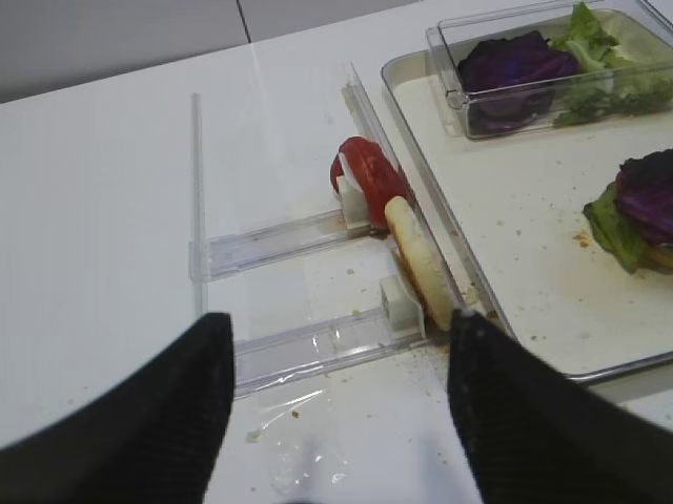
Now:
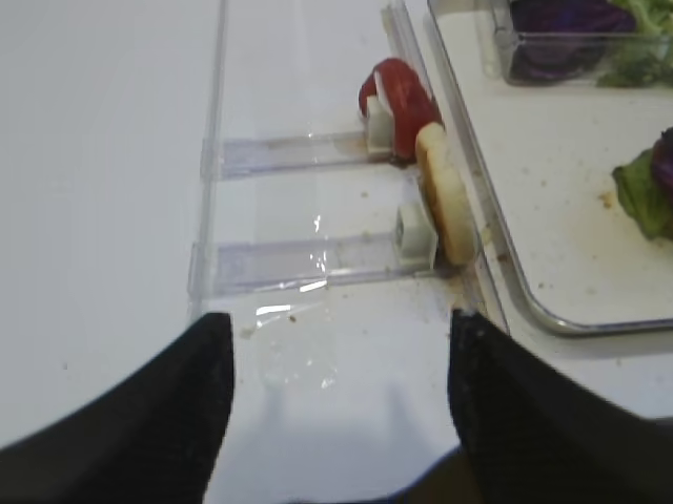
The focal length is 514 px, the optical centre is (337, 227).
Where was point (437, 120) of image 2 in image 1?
[404, 189]
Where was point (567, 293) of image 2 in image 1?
[560, 341]
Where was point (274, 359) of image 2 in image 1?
[283, 459]
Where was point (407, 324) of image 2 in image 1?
[409, 400]
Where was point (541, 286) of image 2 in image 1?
[533, 338]
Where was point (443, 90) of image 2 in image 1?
[409, 156]
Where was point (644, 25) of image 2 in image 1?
[586, 64]
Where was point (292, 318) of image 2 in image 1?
[296, 413]
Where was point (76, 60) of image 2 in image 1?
[61, 186]
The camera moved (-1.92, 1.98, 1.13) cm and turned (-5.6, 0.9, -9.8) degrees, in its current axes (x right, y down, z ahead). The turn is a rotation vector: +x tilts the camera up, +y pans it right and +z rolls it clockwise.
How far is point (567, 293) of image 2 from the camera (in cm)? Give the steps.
Same point in image 1: (560, 341)
Lens distortion: small
Without the rotation = (560, 341) rotated by (5.6, -0.9, 9.8) degrees = (528, 323)
Shift in x = 528 − 567 = -39 px
Pixels from centre = 528 − 337 = 191 px
Depth = (focal length × move right − pixels from centre × move ahead) / shift = (514 × (-1.92) − 191 × 1.13) / (-39) = (-986.88 − 215.83) / (-39) = -1202.71 / (-39) = 30.8 cm
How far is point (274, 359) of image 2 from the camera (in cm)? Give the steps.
Same point in image 1: (283, 459)
Lens distortion: small
Without the rotation = (283, 459) rotated by (5.6, -0.9, 9.8) degrees = (244, 389)
Shift in x = 244 − 274 = -30 px
Pixels from centre = 244 − 337 = -93 px
Depth = (focal length × move right − pixels from centre × move ahead) / shift = (514 × (-1.92) − (-93) × 1.13) / (-30) = (-986.88 − (-105.09)) / (-30) = -881.79 / (-30) = 29.4 cm
